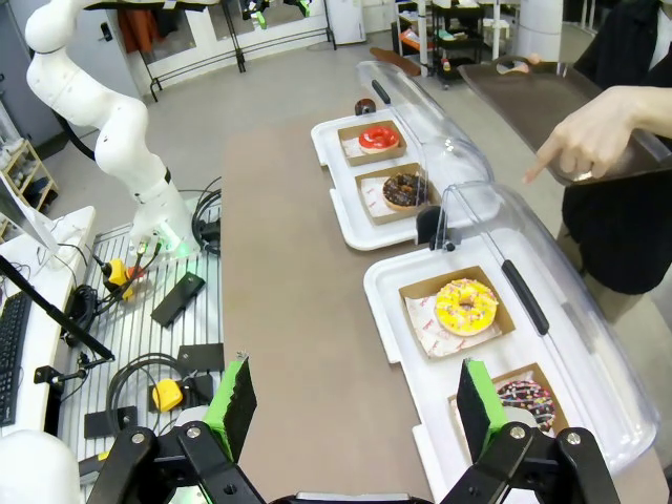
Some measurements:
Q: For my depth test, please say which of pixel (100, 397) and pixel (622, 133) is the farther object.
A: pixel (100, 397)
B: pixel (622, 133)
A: A
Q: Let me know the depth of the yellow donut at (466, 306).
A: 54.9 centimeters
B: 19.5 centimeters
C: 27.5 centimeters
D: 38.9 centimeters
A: A
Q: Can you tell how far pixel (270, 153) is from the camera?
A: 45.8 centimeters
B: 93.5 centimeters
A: B
